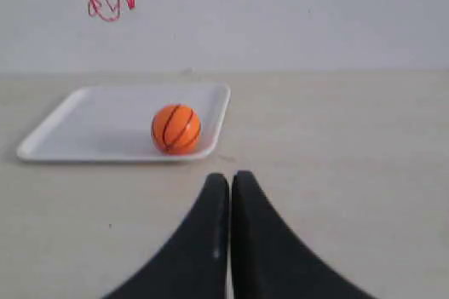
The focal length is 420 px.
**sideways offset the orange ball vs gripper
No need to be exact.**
Left 6 centimetres.

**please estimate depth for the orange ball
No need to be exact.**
Approximately 48 centimetres.

